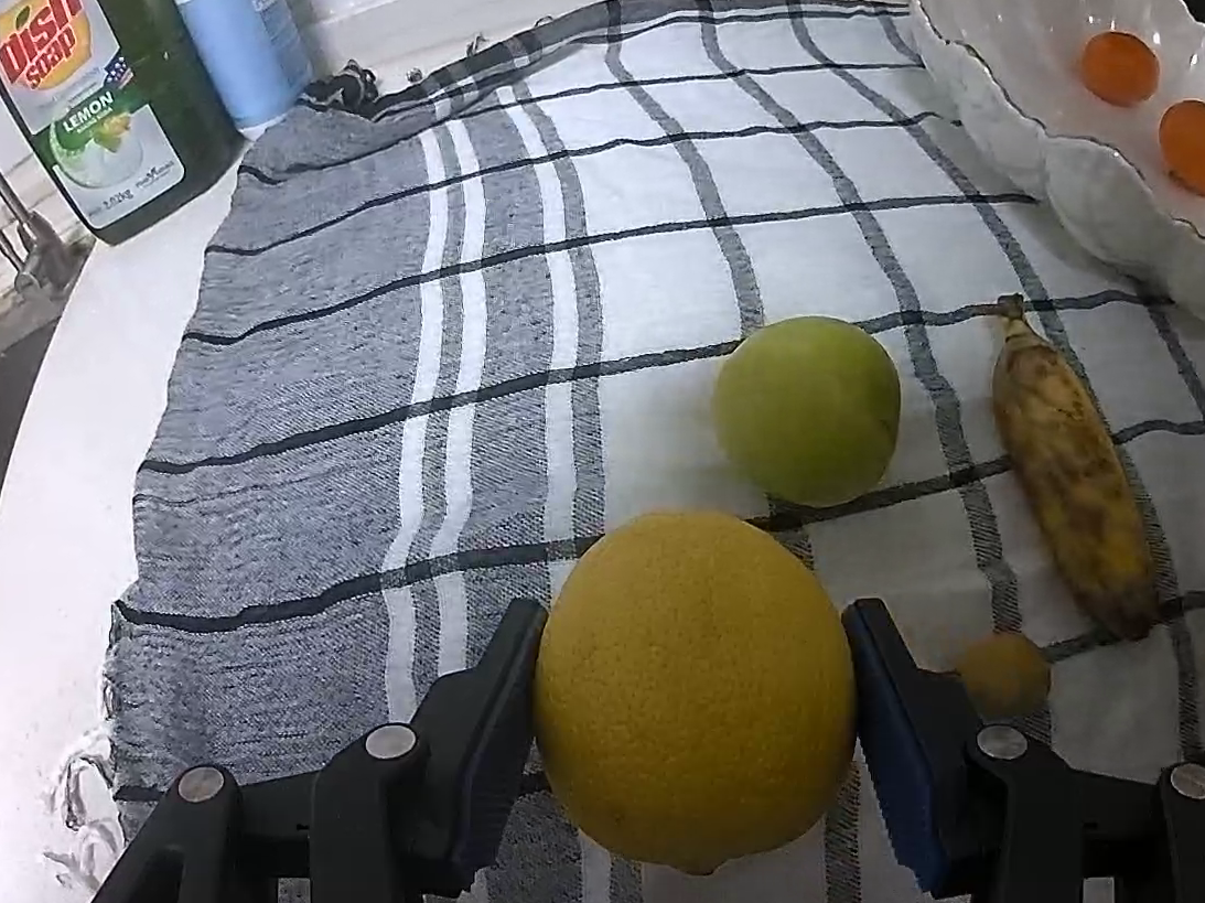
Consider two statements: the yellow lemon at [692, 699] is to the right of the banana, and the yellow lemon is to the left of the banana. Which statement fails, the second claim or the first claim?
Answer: the first claim
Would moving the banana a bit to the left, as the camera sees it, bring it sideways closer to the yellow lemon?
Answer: yes
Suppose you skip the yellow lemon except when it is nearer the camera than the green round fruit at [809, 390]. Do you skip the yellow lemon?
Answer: no
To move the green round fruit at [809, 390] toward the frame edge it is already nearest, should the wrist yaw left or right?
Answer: left
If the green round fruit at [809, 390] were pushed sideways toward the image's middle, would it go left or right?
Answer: left
